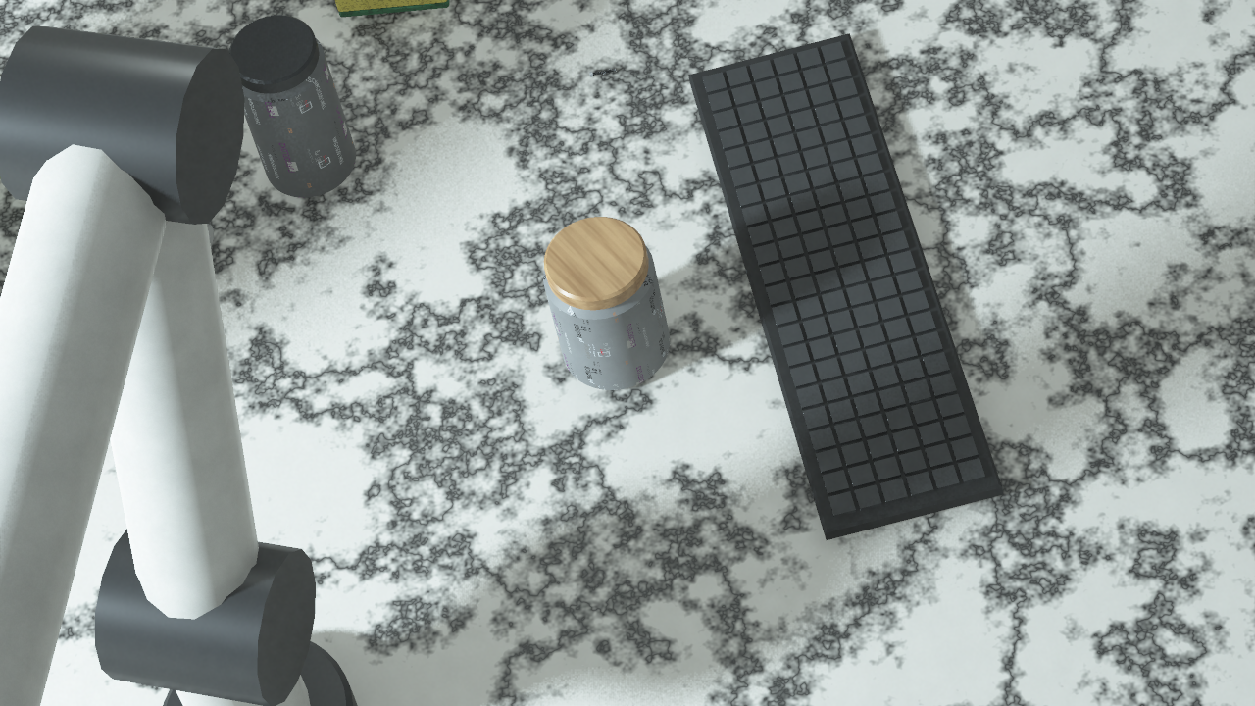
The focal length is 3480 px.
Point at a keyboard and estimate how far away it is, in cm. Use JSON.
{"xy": [843, 289], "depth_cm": 257.6}
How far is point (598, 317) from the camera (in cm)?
248.7
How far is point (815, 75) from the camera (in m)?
2.688
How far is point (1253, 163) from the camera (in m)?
2.608
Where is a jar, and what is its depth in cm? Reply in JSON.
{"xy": [606, 303], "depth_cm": 247.8}
